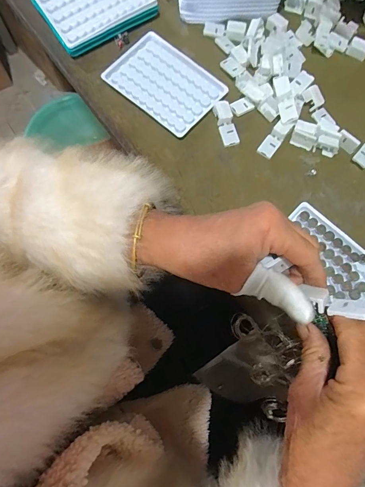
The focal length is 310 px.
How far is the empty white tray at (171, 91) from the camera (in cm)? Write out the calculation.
Edge pixels: (125, 52), (205, 115)
Actual size ≈ 12.7 cm
Size in the image = √((205 - 125)² + (115 - 52)²) = 102 px
Depth = focal length × actual size / size in the image = 310 × 12.7 / 102 = 38.6 cm
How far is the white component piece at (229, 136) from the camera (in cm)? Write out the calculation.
Edge pixels: (225, 122), (232, 146)
Actual size ≈ 3.0 cm
Size in the image = √((232 - 225)² + (146 - 122)²) = 25 px
Depth = focal length × actual size / size in the image = 310 × 3.0 / 25 = 37.2 cm
